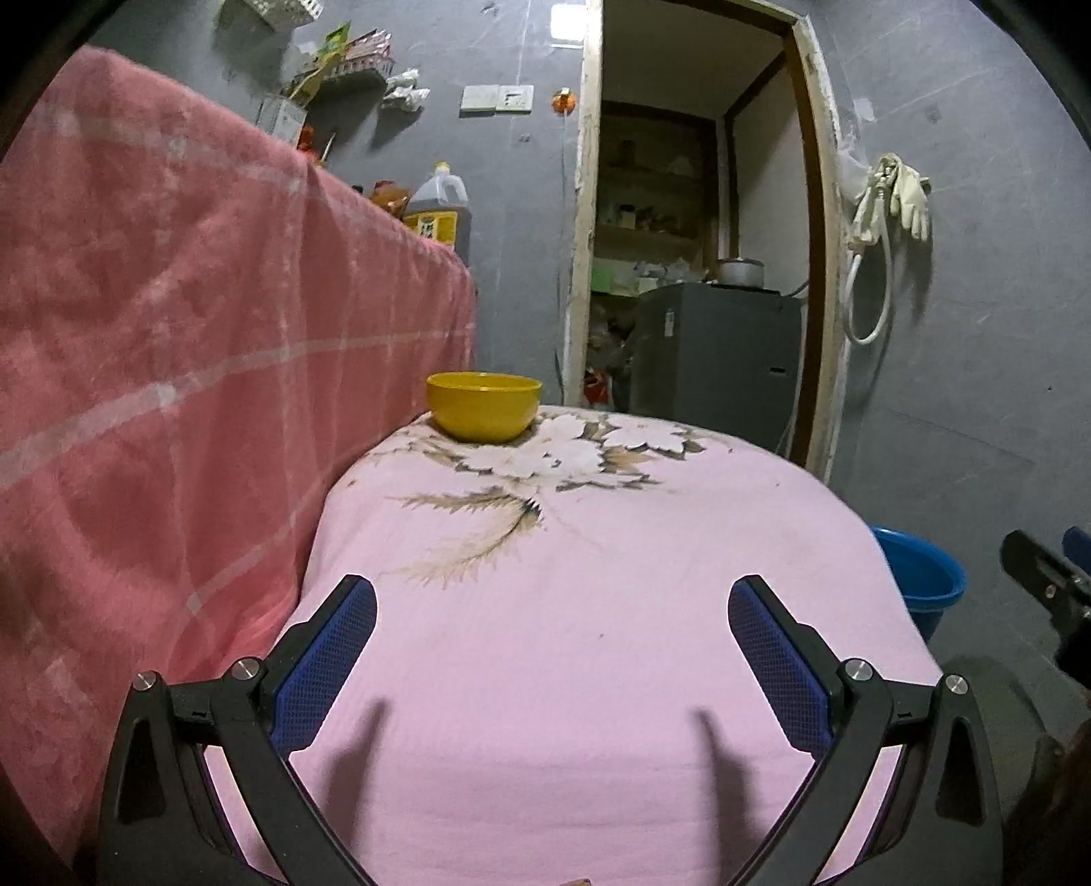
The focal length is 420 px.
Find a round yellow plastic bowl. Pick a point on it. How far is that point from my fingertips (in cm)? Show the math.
Where the fingertips would meet: at (547, 569), depth ≈ 13.1 cm
Round yellow plastic bowl: at (485, 406), depth ≈ 43.7 cm
Forward = object depth - fingertip depth = 43.7 - 13.1 = 30.6 cm
Right of the fingertips ≈ -6.6 cm
Down from the fingertips ≈ -9.1 cm
Total distance = √(forward² + right² + down²) = √(30.6² + (-6.6)² + (-9.1)²) = 32.6 cm
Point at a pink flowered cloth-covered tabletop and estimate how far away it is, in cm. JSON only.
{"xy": [580, 614], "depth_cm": 18.4}
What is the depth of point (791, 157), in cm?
113.5
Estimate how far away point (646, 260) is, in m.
2.083
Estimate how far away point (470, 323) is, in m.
0.728
